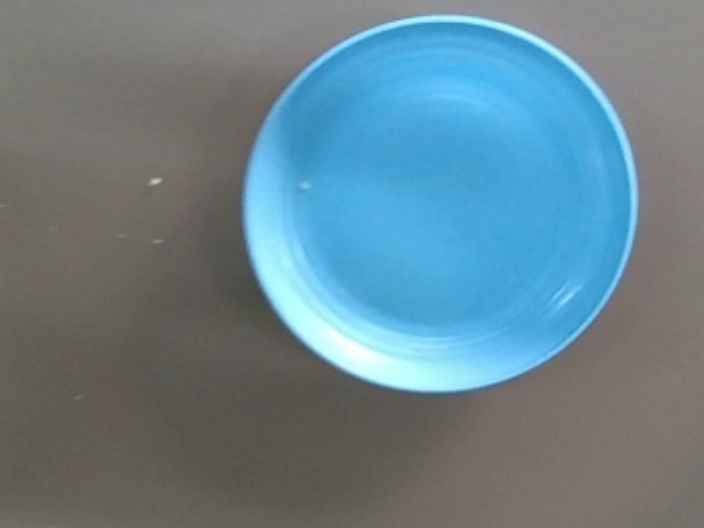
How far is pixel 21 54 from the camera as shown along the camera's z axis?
40.4 cm

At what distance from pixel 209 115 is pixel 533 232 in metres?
0.181

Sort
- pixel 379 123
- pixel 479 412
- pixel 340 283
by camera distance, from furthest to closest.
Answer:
pixel 479 412, pixel 340 283, pixel 379 123

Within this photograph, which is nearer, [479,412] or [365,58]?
[365,58]

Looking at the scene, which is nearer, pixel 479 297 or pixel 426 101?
pixel 426 101

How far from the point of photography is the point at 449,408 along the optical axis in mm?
469

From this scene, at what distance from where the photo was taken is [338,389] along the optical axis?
46.7 centimetres

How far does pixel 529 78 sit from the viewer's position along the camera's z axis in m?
0.389

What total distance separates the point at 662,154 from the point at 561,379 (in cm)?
13.9

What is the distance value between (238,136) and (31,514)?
281 millimetres

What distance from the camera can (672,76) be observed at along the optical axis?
1.318 feet

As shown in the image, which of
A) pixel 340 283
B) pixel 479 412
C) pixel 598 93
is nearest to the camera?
pixel 598 93

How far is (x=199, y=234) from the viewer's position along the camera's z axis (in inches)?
17.15

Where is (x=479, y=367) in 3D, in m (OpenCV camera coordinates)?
(0.070, 0.057, 0.437)

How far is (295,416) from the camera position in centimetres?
47.3

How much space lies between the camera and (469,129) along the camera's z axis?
406mm

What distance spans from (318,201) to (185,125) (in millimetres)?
80

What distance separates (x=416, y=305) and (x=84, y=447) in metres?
0.222

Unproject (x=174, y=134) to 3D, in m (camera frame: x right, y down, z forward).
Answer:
(-0.093, -0.068, 0.417)

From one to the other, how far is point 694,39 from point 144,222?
0.302m

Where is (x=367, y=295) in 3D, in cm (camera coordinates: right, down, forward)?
(0.8, 1.7, 43.8)

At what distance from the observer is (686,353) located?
1.488 feet

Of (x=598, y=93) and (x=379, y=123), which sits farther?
(x=379, y=123)
